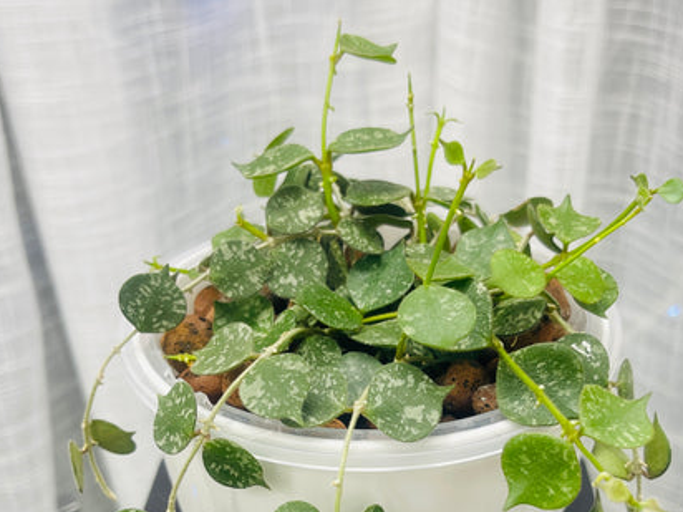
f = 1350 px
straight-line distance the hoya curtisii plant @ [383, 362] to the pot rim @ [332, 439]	43 millimetres
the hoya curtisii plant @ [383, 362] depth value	388 millimetres
